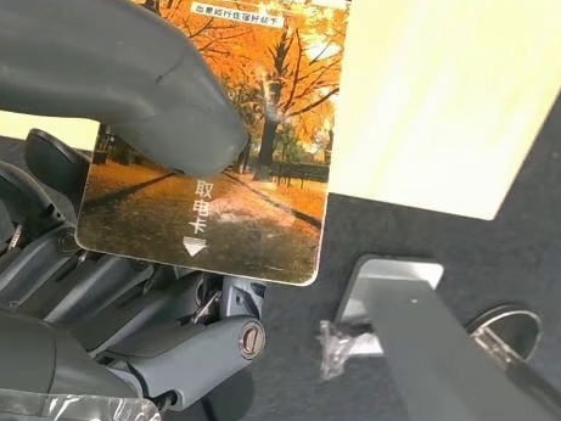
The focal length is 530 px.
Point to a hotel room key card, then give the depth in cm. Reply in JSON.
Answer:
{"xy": [284, 146], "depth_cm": 12.9}

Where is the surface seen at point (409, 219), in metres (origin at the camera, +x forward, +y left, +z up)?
(1.369, -0.321, -0.024)

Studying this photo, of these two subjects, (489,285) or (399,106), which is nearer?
(399,106)

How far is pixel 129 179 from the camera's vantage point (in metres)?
0.123

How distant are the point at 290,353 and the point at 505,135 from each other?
1.098 meters

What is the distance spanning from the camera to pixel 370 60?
0.353 m

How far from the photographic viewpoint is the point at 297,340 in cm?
140.7

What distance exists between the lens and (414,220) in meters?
1.380

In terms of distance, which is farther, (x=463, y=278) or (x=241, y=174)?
(x=463, y=278)

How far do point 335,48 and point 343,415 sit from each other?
1.647 meters

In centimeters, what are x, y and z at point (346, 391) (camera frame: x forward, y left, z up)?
(157.7, -19.2, -53.9)

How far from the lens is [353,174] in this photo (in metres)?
0.386

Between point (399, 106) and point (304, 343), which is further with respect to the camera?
point (304, 343)

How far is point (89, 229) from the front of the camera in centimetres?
12.1

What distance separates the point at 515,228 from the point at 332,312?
0.578 metres

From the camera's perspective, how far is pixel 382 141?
15.11 inches

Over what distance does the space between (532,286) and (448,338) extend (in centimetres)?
54.5

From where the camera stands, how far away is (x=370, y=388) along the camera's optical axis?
5.306 ft
